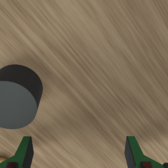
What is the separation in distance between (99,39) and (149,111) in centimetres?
6.3

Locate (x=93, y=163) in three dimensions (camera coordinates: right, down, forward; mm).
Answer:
(8, 63, 167)

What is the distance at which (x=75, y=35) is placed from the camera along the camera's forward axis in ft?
0.390

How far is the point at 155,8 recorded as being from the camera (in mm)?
114

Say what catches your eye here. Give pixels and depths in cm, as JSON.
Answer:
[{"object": "cap", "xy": [12, 97], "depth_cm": 11.1}]

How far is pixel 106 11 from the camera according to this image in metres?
0.113

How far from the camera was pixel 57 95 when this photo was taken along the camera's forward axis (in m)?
0.137

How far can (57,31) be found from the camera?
0.117 metres

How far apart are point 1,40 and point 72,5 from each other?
0.147 feet

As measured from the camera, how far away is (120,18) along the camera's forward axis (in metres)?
0.115

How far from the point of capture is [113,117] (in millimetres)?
146

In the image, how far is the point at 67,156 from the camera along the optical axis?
0.163 m

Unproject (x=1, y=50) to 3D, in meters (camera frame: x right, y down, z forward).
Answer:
(-0.048, -0.019, 0.122)
